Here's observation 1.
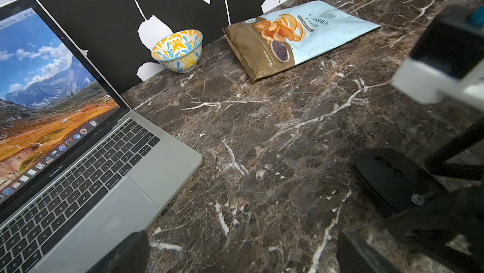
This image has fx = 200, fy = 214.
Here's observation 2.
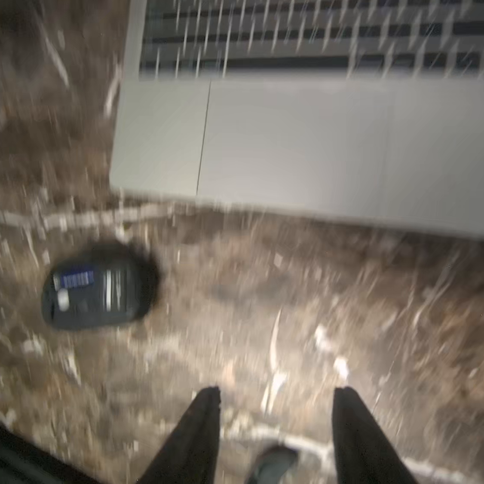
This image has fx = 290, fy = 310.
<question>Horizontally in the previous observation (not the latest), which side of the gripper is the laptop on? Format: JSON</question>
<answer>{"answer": "left"}</answer>
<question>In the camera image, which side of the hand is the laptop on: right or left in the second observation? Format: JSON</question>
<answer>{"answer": "right"}</answer>
